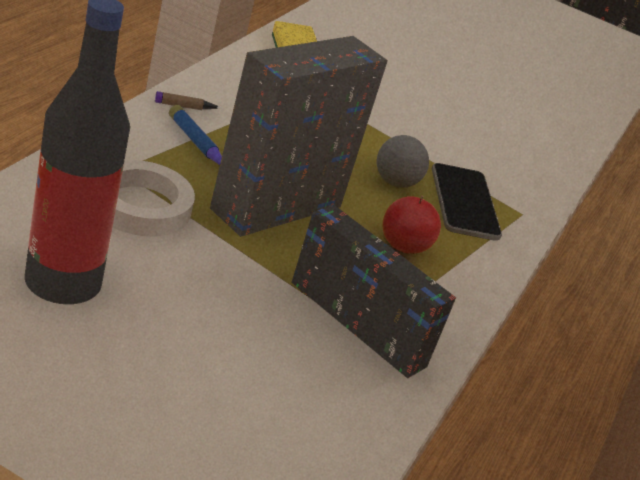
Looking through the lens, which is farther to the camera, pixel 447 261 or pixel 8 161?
pixel 8 161

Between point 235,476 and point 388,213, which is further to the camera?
point 388,213

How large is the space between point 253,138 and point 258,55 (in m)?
0.088

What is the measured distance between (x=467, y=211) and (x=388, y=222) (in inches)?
6.44

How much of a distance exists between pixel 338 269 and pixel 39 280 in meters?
0.298

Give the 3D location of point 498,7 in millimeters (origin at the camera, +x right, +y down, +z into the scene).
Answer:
(329, -429, 2018)

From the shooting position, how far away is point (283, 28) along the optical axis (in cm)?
164.6

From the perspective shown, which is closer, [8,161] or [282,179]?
[282,179]

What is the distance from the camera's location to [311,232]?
3.733 feet

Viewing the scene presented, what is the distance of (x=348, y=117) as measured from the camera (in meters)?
1.229

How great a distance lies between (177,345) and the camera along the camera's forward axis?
3.465ft

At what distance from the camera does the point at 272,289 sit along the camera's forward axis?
45.86 inches

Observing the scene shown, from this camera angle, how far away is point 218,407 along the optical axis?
3.290ft

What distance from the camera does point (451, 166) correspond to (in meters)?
1.465

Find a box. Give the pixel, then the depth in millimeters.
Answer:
(372, 290), 1101 millimeters

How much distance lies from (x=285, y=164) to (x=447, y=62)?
641mm

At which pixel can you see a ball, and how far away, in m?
(402, 161), 1.357 m

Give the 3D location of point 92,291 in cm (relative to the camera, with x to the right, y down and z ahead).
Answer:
(-22.3, 5.0, 107.3)

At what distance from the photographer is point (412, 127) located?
1.547m
